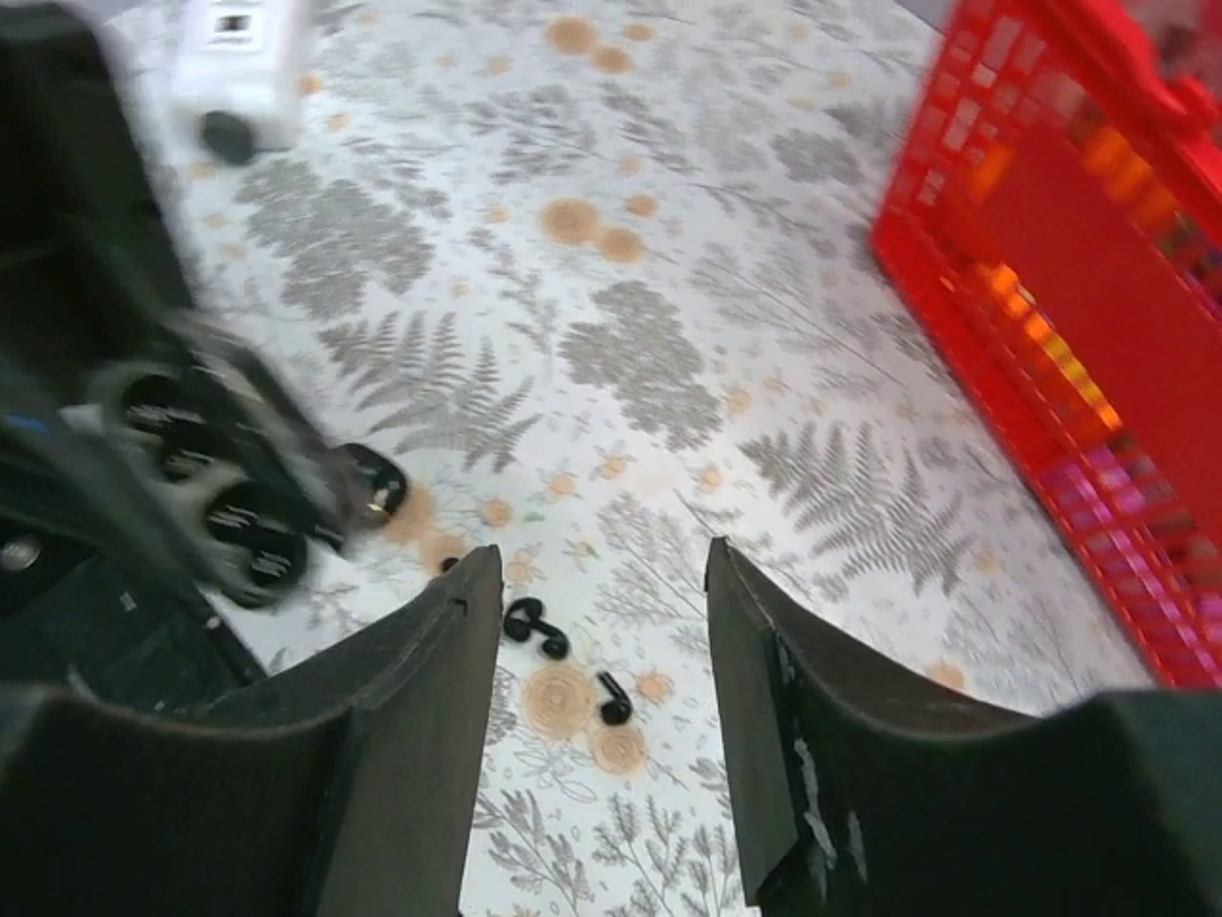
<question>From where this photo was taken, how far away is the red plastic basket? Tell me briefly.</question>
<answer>Seen from the camera, the red plastic basket lies at a depth of 0.368 m.</answer>
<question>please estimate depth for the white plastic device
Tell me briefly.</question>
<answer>The camera sees the white plastic device at a depth of 0.510 m.</answer>
